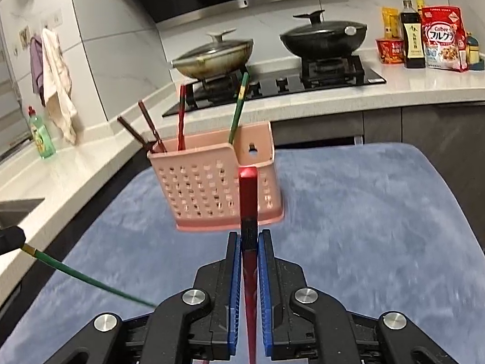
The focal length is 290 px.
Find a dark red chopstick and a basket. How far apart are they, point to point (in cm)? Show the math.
Dark red chopstick: pixel (160, 145), depth ≈ 44.8 cm
Basket: pixel (198, 178), depth ≈ 41.3 cm
Offset in the image plane ≈ 8.8 cm
Depth offset = 44.8 - 41.3 = 3.5 cm
Distance = √(offset in the image plane² + depth offset²) = √(8.8² + 3.5²) = 9.5 cm
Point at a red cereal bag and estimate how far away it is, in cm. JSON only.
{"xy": [445, 36], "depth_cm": 79.3}
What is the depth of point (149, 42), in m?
1.186
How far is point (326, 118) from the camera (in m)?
0.778
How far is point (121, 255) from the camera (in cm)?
43.7
